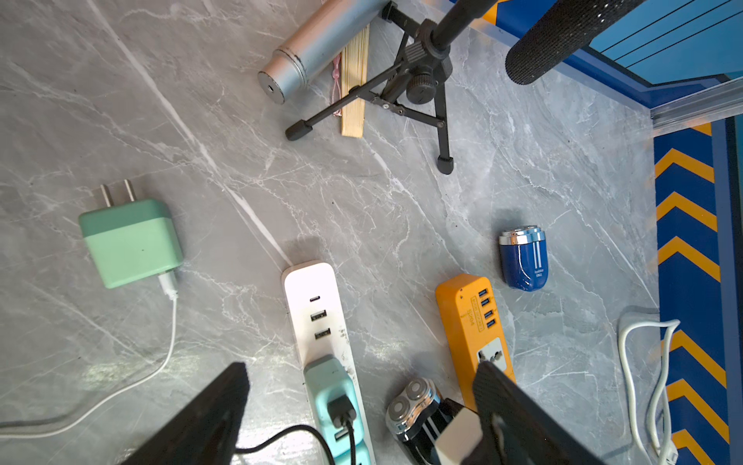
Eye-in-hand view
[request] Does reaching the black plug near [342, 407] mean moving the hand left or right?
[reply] Left.
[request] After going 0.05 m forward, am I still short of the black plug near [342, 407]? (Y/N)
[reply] N.
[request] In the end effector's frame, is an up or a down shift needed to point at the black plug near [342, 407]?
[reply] Down.
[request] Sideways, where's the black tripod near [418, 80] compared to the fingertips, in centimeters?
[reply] 4.0 cm right.
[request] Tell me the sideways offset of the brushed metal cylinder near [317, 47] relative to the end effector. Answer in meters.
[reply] 0.035 m left.
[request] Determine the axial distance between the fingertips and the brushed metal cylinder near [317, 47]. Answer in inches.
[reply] 7.0 in.
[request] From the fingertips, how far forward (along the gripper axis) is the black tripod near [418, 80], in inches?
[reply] 5.8 in.
